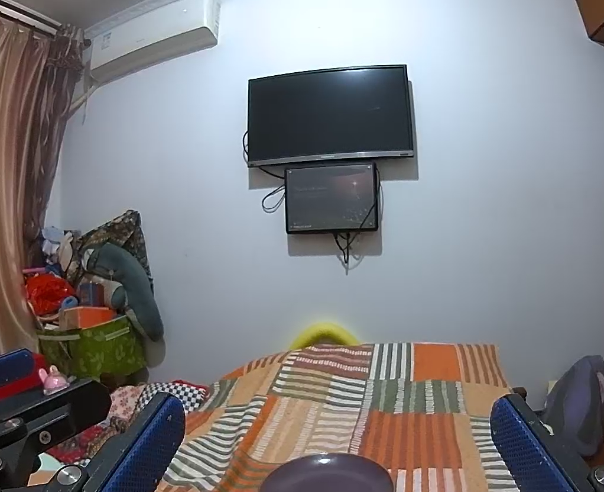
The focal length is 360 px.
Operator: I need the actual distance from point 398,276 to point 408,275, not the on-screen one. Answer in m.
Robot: about 0.044m
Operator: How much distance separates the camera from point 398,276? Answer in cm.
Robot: about 154.2cm
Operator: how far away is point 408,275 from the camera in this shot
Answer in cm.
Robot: about 153.2cm
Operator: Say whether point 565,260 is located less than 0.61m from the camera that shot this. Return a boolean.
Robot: false
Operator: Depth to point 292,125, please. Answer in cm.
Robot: about 156.5cm
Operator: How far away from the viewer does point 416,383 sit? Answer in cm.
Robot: about 74.2cm
